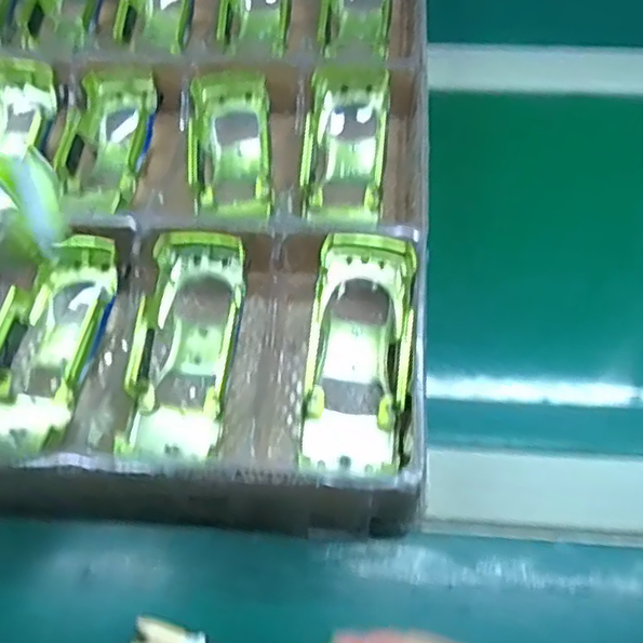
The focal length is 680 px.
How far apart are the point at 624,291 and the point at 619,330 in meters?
0.04

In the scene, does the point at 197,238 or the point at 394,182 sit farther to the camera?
the point at 394,182

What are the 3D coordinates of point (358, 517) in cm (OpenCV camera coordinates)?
(1.7, 9.3, 32.6)

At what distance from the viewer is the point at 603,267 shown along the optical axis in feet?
2.51

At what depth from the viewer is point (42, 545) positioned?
0.44 metres

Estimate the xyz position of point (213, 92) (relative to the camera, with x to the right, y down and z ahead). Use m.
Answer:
(-0.076, -0.162, 0.478)

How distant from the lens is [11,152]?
0.48 meters

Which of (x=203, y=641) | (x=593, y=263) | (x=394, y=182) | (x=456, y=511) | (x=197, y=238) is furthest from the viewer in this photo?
(x=593, y=263)

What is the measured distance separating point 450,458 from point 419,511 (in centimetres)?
3.4

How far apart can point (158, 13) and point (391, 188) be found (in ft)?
0.84

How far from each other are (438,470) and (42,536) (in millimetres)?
261

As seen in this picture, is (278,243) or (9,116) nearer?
(278,243)

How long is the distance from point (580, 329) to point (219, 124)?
513 millimetres

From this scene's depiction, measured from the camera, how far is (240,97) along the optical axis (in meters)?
0.48

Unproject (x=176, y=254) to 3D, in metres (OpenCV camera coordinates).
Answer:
(-0.085, -0.039, 0.398)

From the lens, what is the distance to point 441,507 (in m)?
0.35

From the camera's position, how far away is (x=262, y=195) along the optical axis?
43.9 cm

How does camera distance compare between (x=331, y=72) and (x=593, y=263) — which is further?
(x=593, y=263)

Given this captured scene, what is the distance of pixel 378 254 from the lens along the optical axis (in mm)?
387

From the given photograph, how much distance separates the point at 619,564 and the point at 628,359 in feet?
1.55

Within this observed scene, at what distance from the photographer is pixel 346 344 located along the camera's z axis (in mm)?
387

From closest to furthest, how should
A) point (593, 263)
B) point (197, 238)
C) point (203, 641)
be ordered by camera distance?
point (203, 641) → point (197, 238) → point (593, 263)

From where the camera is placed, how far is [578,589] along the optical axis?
1.095ft
